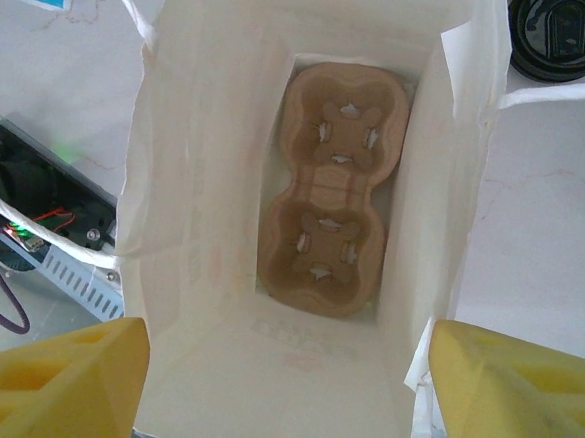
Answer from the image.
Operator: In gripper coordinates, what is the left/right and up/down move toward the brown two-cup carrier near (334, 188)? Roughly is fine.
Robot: To center the brown two-cup carrier near (334, 188) on the tool axis, the gripper moves 4 cm right and 8 cm down.
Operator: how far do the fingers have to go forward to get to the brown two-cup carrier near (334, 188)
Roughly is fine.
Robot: The brown two-cup carrier near (334, 188) is 24 cm ahead.
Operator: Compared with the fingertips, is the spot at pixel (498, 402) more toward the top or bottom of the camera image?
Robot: The spot at pixel (498, 402) is closer to the bottom edge than the fingertips.
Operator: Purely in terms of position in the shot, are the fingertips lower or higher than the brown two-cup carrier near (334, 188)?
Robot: The fingertips are lower in the shot.
